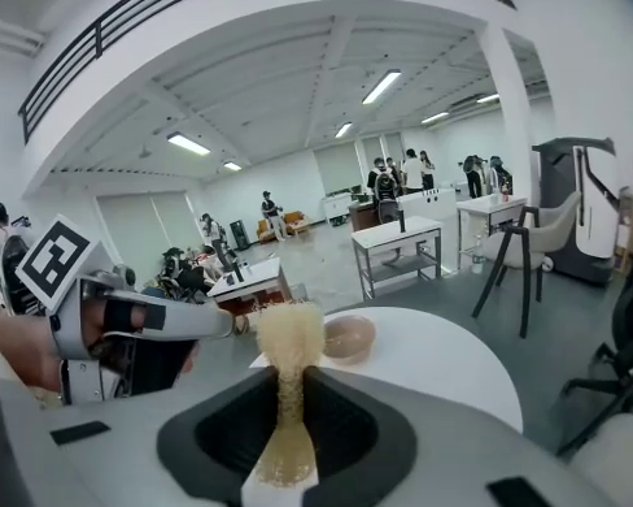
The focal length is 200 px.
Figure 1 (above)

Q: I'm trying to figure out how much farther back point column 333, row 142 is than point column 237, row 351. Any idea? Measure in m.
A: The range offset of point column 333, row 142 beyond point column 237, row 351 is 4.37 meters.
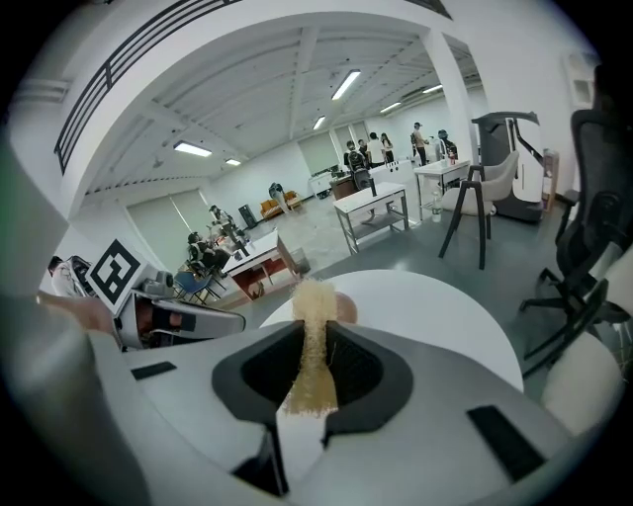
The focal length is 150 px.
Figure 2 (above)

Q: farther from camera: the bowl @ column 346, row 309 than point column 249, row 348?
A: yes
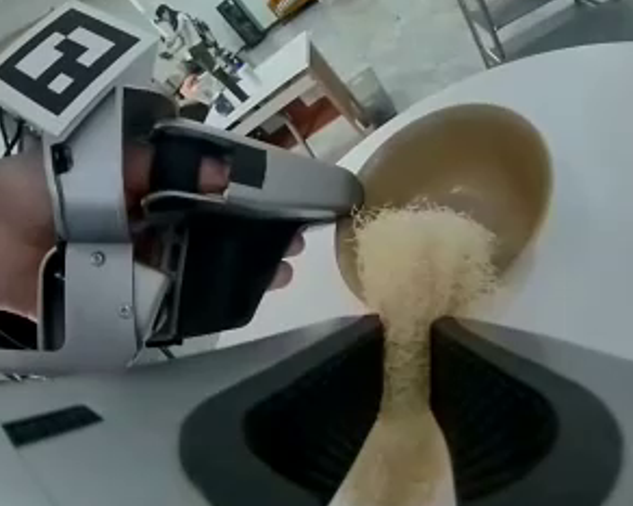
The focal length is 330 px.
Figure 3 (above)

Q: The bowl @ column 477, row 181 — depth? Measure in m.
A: By my estimate, the bowl @ column 477, row 181 is 0.16 meters from the camera.
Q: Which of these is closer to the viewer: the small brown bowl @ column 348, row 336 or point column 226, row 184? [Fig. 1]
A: Weighing the small brown bowl @ column 348, row 336 against point column 226, row 184 for camera distance, the nearer is the small brown bowl @ column 348, row 336.
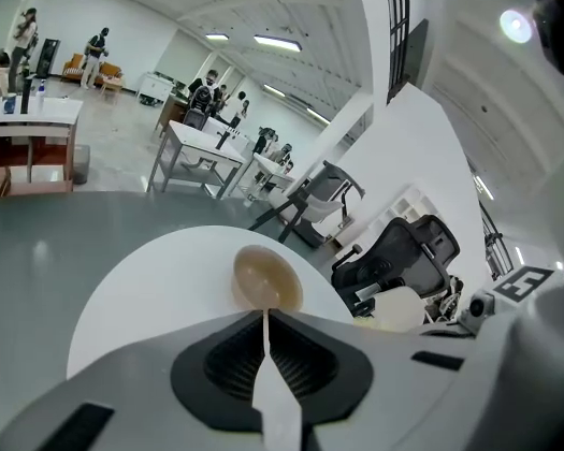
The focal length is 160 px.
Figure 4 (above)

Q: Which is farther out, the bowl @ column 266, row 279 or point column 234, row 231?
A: Comparing how far the bowl @ column 266, row 279 and point column 234, row 231 are from the camera, the farther is point column 234, row 231.
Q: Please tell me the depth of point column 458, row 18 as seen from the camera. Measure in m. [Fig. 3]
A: The depth of point column 458, row 18 is 1.89 meters.
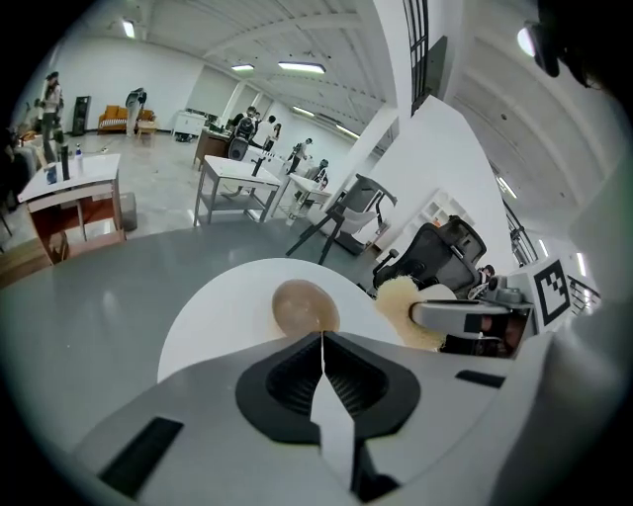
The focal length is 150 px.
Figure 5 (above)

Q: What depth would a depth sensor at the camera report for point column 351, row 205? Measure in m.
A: Looking through the camera, point column 351, row 205 is about 2.03 meters away.
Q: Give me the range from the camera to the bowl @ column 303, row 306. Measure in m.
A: The camera is separated from the bowl @ column 303, row 306 by 0.26 meters.
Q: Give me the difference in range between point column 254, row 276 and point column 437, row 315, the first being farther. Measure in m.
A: Point column 254, row 276 is more remote from the camera than point column 437, row 315 by 0.16 meters.
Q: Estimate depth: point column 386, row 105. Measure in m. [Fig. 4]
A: Point column 386, row 105 sits 2.60 meters from the camera.
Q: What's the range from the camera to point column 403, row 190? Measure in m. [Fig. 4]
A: Point column 403, row 190 appears at a camera distance of 2.62 meters.
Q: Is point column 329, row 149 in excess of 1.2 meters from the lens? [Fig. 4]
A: yes
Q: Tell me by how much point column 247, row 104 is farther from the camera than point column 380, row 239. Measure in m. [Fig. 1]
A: The difference in camera distance, point column 247, row 104 minus point column 380, row 239, is 1.14 meters.
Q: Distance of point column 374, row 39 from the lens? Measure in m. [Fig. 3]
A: The distance between the lens and point column 374, row 39 is 2.58 meters.
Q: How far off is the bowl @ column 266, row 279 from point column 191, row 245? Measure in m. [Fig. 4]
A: In the real scene, point column 191, row 245 and the bowl @ column 266, row 279 are separated by 0.13 meters, point to point.
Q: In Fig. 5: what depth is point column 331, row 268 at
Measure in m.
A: From the lens, point column 331, row 268 is about 1.74 meters away.
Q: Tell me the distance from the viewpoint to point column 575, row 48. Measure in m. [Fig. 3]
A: The camera sees point column 575, row 48 at a depth of 0.16 meters.
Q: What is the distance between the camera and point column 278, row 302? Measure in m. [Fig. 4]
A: Point column 278, row 302 appears at a camera distance of 0.23 meters.
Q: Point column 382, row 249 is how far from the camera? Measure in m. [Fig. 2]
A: Looking through the camera, point column 382, row 249 is about 1.43 meters away.
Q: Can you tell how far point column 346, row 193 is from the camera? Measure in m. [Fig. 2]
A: Measured from the camera, point column 346, row 193 is 3.28 meters away.
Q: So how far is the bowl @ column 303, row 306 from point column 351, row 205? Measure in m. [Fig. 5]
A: The segment joining the bowl @ column 303, row 306 and point column 351, row 205 has a length of 2.00 meters.
